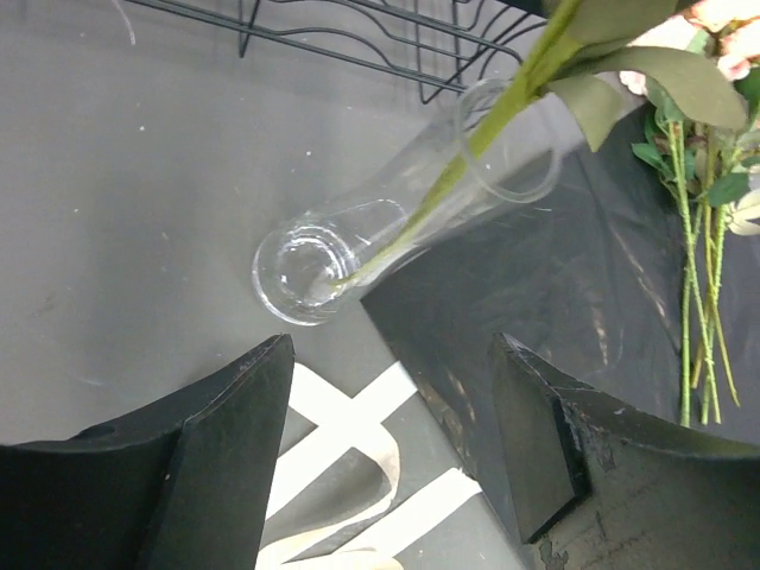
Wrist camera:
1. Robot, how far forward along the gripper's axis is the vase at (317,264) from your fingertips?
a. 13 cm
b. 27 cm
a
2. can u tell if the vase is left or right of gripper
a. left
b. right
a
